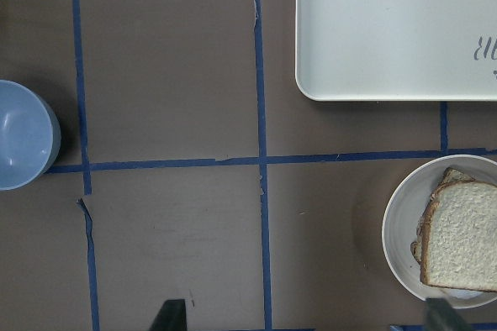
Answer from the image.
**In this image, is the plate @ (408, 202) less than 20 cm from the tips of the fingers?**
No

